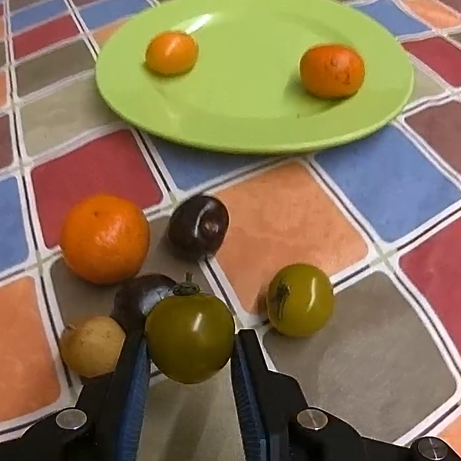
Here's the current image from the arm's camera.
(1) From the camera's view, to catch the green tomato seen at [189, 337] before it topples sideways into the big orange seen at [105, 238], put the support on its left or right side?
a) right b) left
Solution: b) left
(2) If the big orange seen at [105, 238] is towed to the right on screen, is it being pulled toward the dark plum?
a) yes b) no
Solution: a) yes
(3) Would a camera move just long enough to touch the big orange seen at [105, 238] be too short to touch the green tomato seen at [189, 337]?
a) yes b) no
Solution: b) no
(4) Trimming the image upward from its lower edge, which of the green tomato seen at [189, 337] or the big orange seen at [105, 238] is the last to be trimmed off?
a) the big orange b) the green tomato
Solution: a) the big orange
